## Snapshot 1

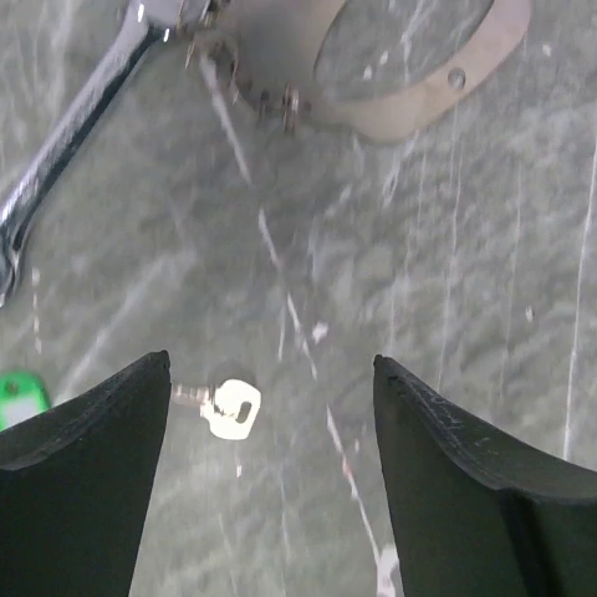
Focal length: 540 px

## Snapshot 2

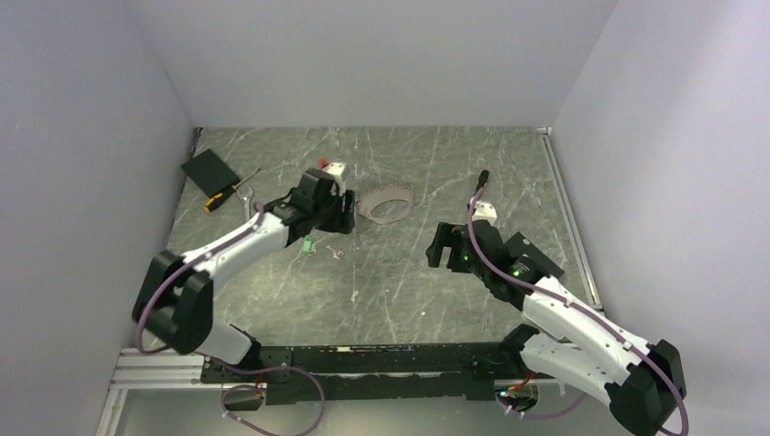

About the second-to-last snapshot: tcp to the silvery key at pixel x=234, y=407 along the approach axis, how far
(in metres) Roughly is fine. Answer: roughly 0.04 m
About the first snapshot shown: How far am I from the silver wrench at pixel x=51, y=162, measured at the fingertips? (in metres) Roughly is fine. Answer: roughly 0.14 m
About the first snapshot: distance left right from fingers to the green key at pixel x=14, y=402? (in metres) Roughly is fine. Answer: left 0.11 m
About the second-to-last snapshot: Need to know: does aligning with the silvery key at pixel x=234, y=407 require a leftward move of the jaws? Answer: yes
